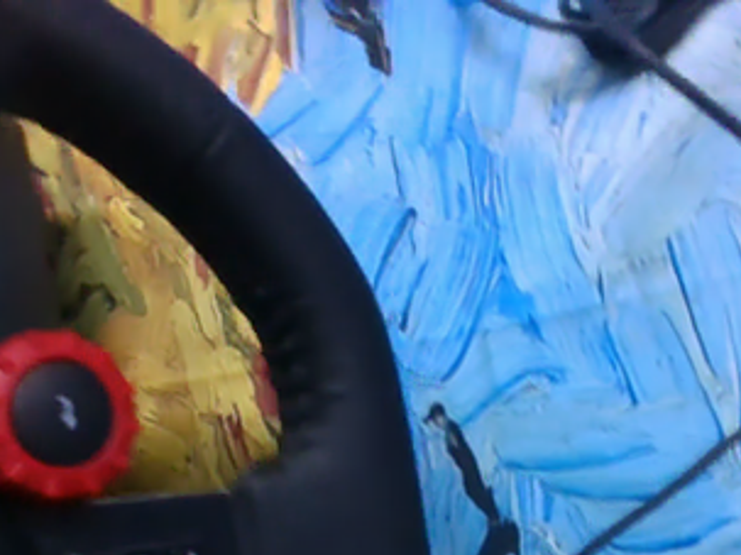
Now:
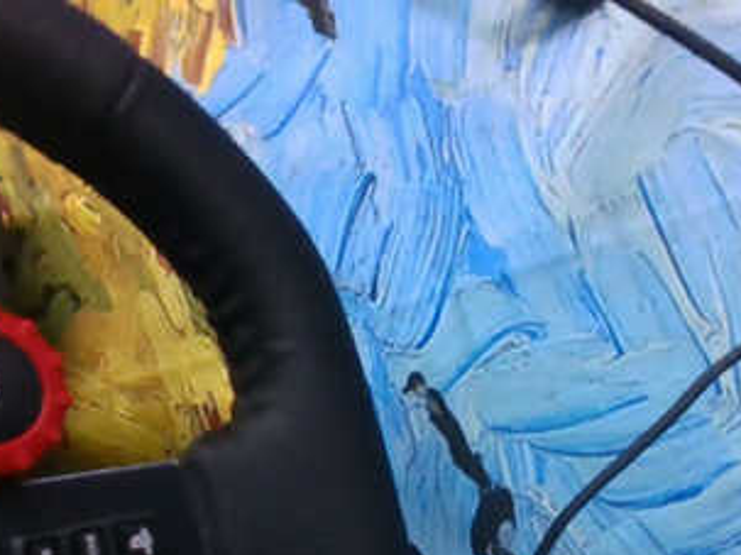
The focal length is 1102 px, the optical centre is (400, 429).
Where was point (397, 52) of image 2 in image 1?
[448, 95]
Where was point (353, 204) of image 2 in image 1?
[392, 236]
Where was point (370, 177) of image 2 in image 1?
[411, 212]
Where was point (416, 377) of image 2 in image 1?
[438, 408]
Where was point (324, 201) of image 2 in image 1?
[364, 231]
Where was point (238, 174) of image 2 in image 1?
[307, 220]
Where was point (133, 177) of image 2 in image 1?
[209, 216]
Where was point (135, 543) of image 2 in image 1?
out of view
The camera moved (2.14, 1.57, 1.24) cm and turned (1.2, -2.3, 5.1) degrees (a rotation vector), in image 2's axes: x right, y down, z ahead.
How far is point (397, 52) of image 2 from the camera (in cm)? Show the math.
Same point in image 1: (448, 95)
Lens distortion: small
With the camera's turn undone = (448, 95) rotated by (-1.2, 2.3, -5.1) degrees = (463, 114)
Disparity in x = 463 − 397 = 66 px
Pixels from centre = 463 − 400 = 63 px
Depth = (focal length × move right − pixels from centre × move ahead) / disparity = (1102 × 2.14 − 63 × 1.24) / 66 = (2358.28 − 78.12) / 66 = 2280.16 / 66 = 34.5 cm
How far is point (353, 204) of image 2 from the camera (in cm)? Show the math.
Same point in image 1: (392, 236)
Lens distortion: small
With the camera's turn undone = (392, 236) rotated by (-1.2, 2.3, -5.1) degrees = (420, 259)
Disparity in x = 420 − 353 = 67 px
Pixels from centre = 420 − 400 = 20 px
Depth = (focal length × move right − pixels from centre × move ahead) / disparity = (1102 × 2.14 − 20 × 1.24) / 67 = (2358.28 − 24.8) / 67 = 2333.48 / 67 = 34.8 cm
